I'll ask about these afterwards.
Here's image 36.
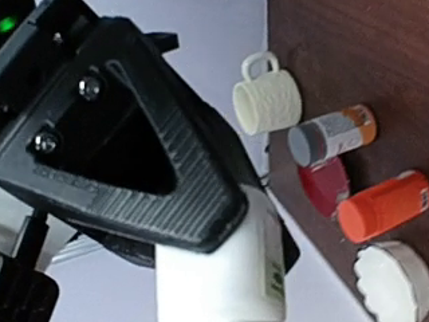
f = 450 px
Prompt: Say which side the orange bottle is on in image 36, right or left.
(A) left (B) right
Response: B

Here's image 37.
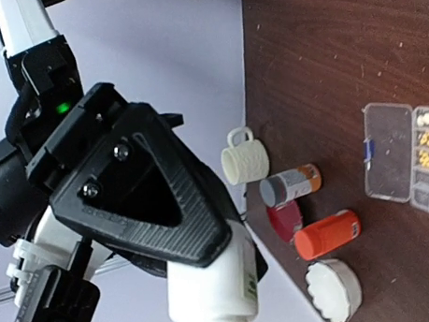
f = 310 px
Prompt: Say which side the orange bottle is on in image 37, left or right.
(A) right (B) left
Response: A

